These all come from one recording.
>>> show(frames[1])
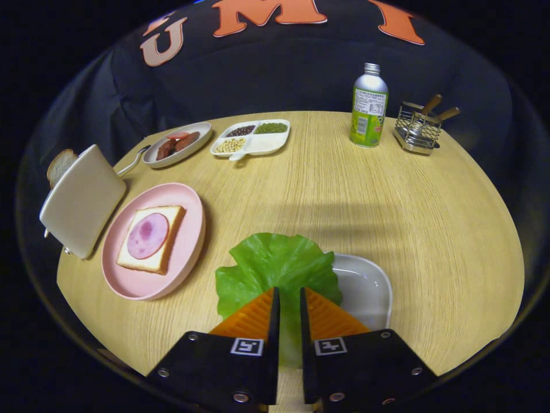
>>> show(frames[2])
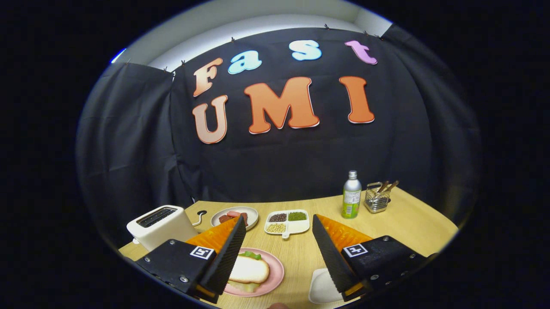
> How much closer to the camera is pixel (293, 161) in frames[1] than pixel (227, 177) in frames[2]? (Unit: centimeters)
51.7
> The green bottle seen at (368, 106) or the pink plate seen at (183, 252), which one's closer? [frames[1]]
pink plate
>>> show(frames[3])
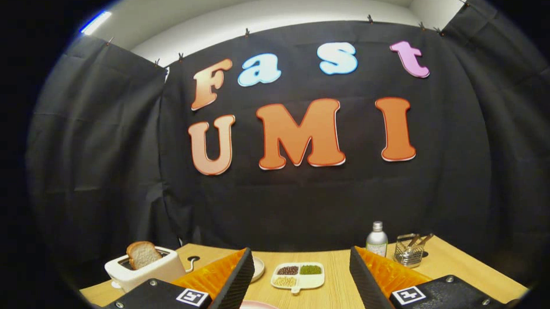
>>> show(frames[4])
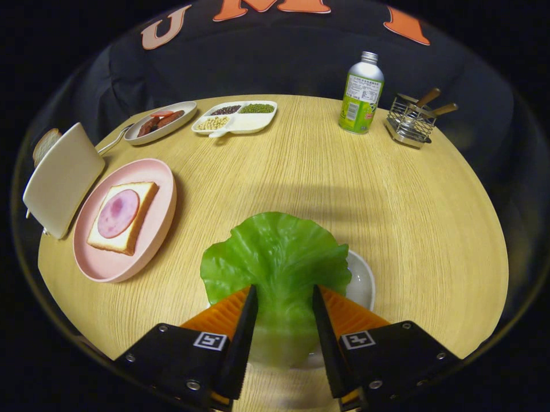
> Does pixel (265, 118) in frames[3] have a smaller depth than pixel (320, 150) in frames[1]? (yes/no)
No
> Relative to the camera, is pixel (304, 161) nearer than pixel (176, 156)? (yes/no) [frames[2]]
Yes
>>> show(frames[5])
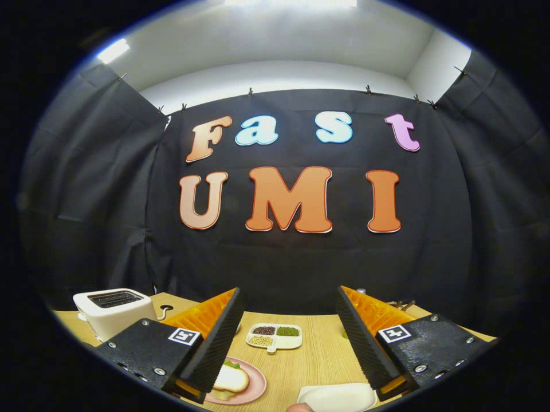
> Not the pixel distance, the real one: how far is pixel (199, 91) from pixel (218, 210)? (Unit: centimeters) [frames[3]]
78.9
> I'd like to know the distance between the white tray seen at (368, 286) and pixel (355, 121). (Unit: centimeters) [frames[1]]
31.2
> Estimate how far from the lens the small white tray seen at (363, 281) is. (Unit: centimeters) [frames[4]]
14.6
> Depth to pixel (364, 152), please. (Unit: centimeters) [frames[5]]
81.5
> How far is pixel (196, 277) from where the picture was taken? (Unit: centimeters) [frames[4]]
16.3
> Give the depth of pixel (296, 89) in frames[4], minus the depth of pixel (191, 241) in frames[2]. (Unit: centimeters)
41.4
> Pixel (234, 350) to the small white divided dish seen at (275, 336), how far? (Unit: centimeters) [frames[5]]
12.8
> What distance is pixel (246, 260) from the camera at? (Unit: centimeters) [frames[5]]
77.4
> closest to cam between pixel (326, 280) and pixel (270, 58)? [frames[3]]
pixel (326, 280)
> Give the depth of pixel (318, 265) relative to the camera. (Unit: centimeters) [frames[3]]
49.7
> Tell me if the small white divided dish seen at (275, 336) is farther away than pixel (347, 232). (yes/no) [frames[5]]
No
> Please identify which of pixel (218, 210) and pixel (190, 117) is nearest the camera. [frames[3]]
pixel (218, 210)
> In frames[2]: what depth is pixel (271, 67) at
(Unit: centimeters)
65.9
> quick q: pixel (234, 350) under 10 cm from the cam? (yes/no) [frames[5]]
No
